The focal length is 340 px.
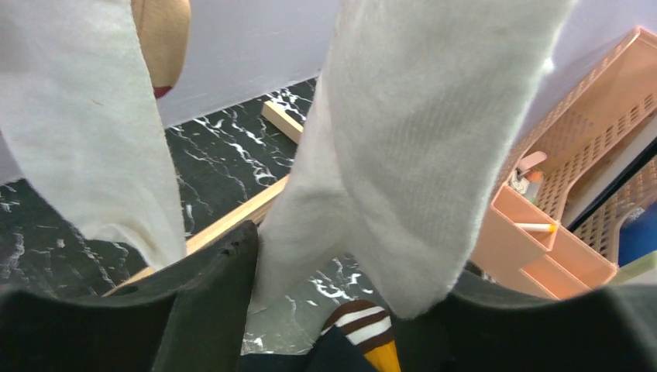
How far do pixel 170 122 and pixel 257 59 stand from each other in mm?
158

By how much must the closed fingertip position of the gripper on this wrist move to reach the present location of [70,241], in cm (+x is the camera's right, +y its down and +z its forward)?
(-23.4, 3.1, 16.1)

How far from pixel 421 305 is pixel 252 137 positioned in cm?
42.9

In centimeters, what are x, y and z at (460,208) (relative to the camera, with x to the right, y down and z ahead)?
(2.6, 0.4, 6.3)

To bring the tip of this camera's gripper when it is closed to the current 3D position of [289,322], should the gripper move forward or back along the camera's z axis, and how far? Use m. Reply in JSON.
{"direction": "forward", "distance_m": 0.181}

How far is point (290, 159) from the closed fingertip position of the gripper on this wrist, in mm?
337

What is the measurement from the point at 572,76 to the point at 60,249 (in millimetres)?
754

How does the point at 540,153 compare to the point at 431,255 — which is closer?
the point at 431,255

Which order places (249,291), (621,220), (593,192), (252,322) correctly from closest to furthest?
(249,291), (252,322), (593,192), (621,220)

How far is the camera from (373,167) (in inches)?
2.85

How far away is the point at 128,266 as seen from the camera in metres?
0.314

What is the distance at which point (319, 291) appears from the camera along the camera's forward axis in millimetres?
361

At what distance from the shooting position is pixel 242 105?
20.42 inches

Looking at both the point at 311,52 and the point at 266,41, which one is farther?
the point at 311,52

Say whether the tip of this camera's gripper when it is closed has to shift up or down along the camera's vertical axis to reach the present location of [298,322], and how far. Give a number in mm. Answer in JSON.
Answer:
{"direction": "down", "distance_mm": 115}

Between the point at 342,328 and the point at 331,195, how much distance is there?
25.8 centimetres

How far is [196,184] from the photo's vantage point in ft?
1.303

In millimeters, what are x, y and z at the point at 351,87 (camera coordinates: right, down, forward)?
(6, -21, 70)

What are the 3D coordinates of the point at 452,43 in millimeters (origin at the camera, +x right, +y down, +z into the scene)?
(21, -23, 53)

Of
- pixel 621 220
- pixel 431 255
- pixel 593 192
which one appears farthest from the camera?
pixel 621 220

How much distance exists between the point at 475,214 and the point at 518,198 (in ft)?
1.453

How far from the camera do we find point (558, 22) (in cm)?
4.6

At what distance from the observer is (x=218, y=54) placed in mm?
431

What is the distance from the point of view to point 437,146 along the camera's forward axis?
2.40 inches

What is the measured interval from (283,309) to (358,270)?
0.104m

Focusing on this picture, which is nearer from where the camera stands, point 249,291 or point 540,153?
point 249,291

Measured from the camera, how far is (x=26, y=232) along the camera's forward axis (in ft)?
0.994
